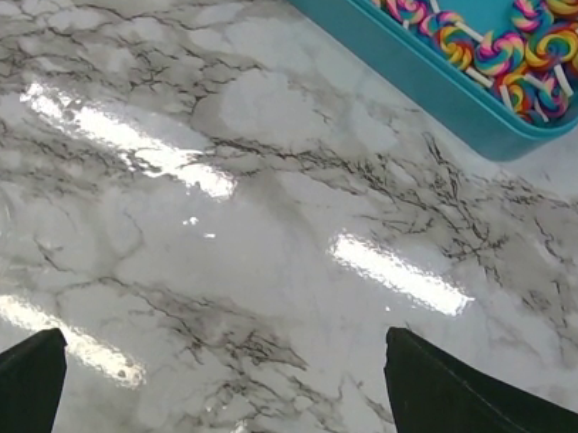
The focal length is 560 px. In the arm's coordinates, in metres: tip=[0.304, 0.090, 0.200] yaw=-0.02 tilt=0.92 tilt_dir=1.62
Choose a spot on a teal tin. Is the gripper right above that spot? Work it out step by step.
Teal tin: pixel (394, 51)
Where the gripper would land: (263, 314)
Gap right in the image ≈ 0.073 m
Gap up in the image ≈ 0.138 m
Image right, in the arm's axes = (cos(yaw), sin(yaw)) = (cos(-0.02), sin(-0.02)) = (1.000, -0.020)
Image up, in the arm's axes = (-sin(yaw), cos(yaw)) = (0.020, 1.000)
Move = gap right · image right + gap up · image up = 0.073 · (1.000, -0.020) + 0.138 · (0.020, 1.000) = (0.076, 0.137) m
Target = tip + move = (0.304, 0.090) + (0.076, 0.137) = (0.380, 0.227) m
Length of the move = √(0.076² + 0.137²) = 0.157 m
Lined up (within 0.02 m)? 0.157 ≥ 0.02, so no
